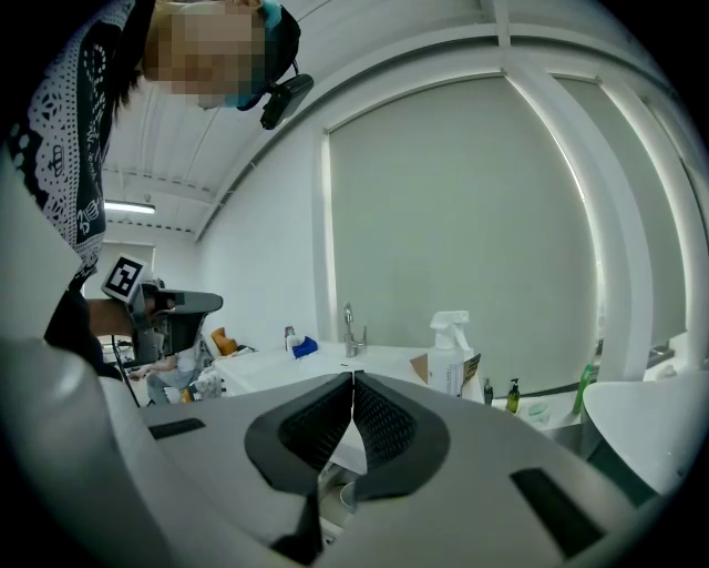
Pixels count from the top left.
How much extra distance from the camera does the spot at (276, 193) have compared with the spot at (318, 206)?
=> Approximately 193 millimeters
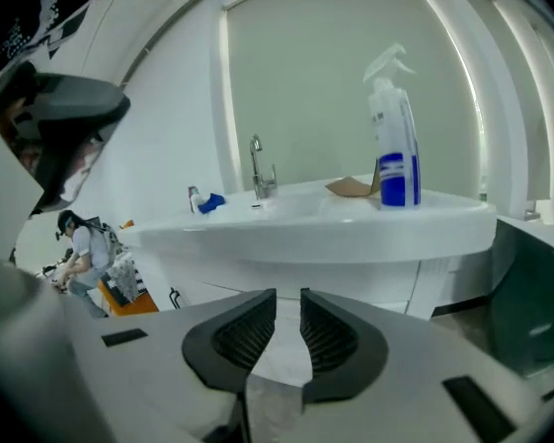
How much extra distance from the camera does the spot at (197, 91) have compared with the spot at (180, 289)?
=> Approximately 300 millimeters
